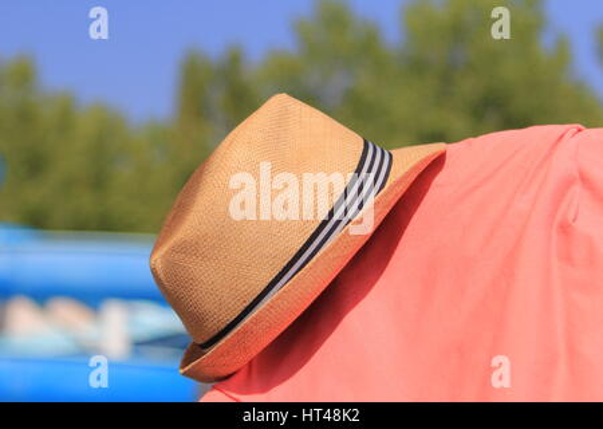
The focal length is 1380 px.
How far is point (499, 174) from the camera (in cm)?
105.5
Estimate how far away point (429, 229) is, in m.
1.07
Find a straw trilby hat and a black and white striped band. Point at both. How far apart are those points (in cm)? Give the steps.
Straw trilby hat: at (263, 247), depth ≈ 105.2 cm
Black and white striped band: at (326, 228), depth ≈ 104.1 cm
Offset across the image ≈ 5.0 cm
Depth offset = 105.2 - 104.1 = 1.1 cm
Total distance = sqrt(offset across the image^2 + depth offset^2) = sqrt(5.0^2 + 1.1^2) = 5.1 cm
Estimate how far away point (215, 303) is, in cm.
106.5
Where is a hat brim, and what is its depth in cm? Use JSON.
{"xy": [303, 280], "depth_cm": 104.0}
